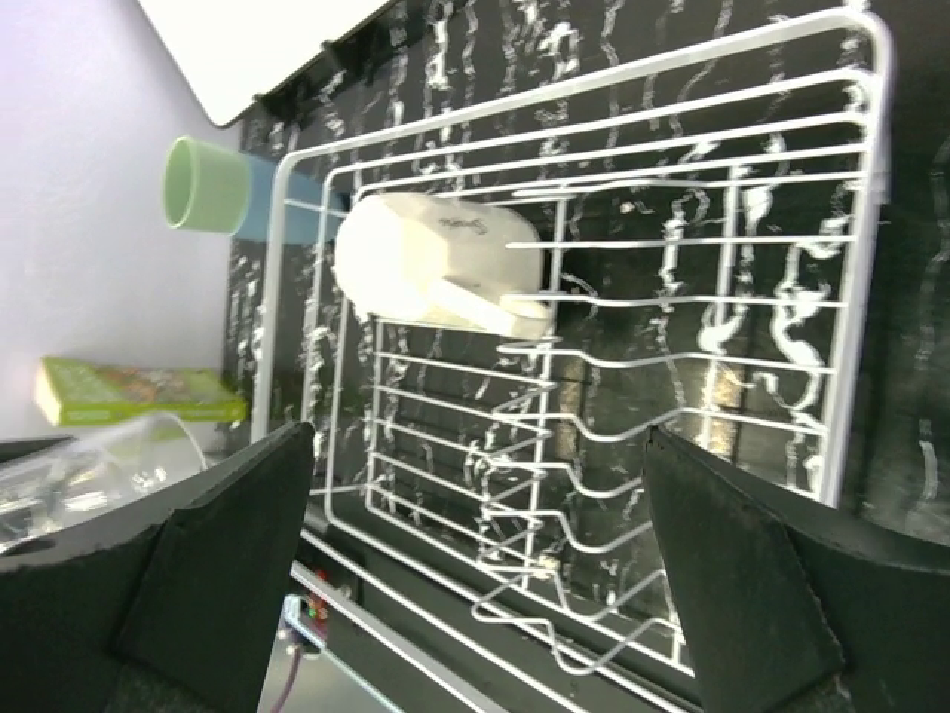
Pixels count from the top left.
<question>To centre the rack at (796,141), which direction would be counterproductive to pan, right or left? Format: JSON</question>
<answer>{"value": "left"}</answer>
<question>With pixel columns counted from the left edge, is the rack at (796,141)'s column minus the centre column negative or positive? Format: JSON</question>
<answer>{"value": "positive"}</answer>
